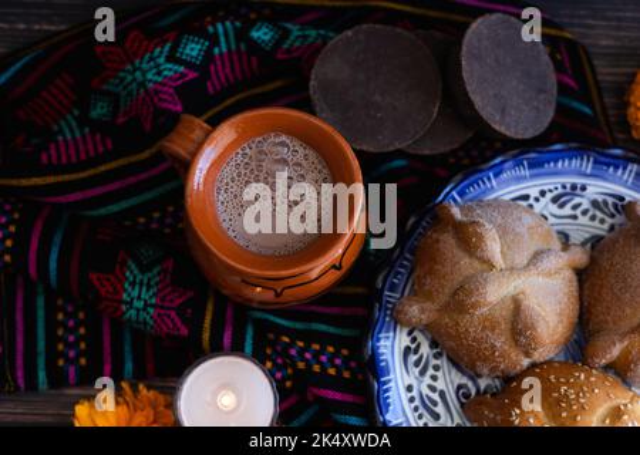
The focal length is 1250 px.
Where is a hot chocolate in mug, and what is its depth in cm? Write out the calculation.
Location: (215, 228)
Edges: (192, 115), (316, 296)
Size in the image = √((316 - 192)² + (296 - 115)²) = 219 px
Actual size ≈ 10.3 cm
Distance from the camera = focal length × actual size / size in the image = 1250 × 10.3 / 219 = 58.8 cm
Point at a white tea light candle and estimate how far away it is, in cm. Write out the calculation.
Location: (226, 393)
Edges: (175, 395), (276, 393)
Size in the image = √((276 - 175)² + (395 - 393)²) = 101 px
Actual size ≈ 5.0 cm
Distance from the camera = focal length × actual size / size in the image = 1250 × 5.0 / 101 = 61.9 cm
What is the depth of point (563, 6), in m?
0.704
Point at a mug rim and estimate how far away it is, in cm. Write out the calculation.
Location: (216, 226)
Edges: (187, 189), (363, 212)
Size in the image = √((363 - 187)² + (212 - 189)²) = 177 px
Actual size ≈ 8.2 cm
Distance from the camera = focal length × actual size / size in the image = 1250 × 8.2 / 177 = 57.9 cm
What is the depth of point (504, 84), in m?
0.648
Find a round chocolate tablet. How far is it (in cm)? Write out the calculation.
Location: (376, 87)
Edges: (319, 56), (434, 117)
Size in the image = √((434 - 319)² + (117 - 56)²) = 130 px
Actual size ≈ 6.8 cm
Distance from the camera = focal length × actual size / size in the image = 1250 × 6.8 / 130 = 65.4 cm
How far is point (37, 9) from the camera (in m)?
0.695
